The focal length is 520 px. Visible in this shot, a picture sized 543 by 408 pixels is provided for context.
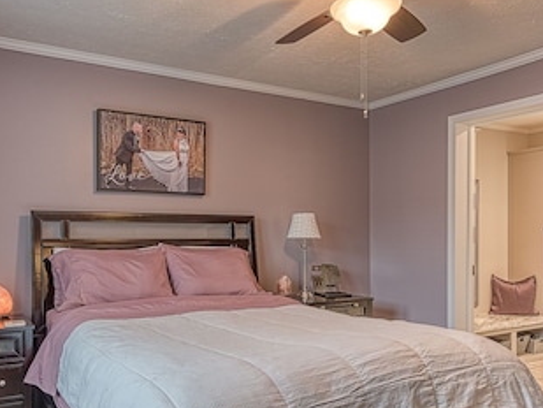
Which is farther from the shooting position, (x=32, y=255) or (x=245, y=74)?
(x=245, y=74)

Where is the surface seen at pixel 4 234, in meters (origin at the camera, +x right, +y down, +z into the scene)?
(-1.80, 0.21, 3.37)

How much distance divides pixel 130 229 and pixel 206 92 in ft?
4.25

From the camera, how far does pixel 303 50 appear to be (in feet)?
12.1

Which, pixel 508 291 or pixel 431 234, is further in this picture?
pixel 508 291

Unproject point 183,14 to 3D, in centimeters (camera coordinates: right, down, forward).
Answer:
(-53, -110, 309)

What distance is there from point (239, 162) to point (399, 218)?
1.60 meters

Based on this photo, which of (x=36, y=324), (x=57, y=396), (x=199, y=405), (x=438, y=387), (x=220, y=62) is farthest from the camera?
(x=220, y=62)

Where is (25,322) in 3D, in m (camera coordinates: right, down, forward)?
(-1.46, 0.70, 2.93)

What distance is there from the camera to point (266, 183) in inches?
179

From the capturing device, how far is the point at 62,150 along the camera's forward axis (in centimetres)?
361

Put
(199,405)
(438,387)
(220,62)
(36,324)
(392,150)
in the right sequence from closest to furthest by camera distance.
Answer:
(199,405) → (438,387) → (36,324) → (220,62) → (392,150)

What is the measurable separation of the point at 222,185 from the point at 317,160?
104 centimetres

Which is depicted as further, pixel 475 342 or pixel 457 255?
pixel 457 255

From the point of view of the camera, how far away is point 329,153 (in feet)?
16.3

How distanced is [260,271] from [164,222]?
1003 mm

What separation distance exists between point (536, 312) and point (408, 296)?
5.97 ft

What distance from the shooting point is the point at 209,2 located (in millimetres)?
2955

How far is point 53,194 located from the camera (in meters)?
3.56

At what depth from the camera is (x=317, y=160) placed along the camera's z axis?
4876 millimetres

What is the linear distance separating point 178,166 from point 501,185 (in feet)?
13.3

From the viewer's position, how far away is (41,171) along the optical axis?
353 cm

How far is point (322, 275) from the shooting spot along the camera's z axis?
4.61 metres
